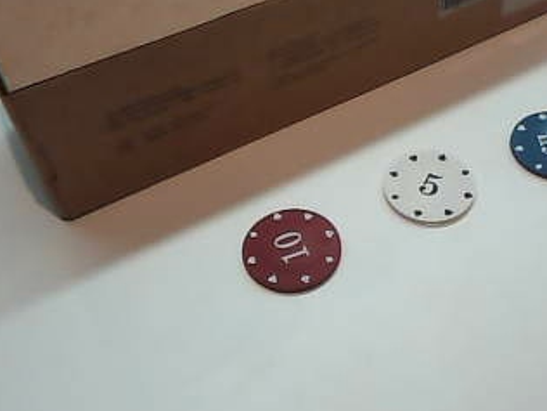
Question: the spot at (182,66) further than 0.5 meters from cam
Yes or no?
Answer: No

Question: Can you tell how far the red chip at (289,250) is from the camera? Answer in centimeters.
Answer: ~30.1 centimeters

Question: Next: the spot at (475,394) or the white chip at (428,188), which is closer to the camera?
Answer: The spot at (475,394)

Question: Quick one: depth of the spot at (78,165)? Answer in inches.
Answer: ~12.0 inches

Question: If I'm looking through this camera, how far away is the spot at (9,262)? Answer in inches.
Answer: ~12.3 inches

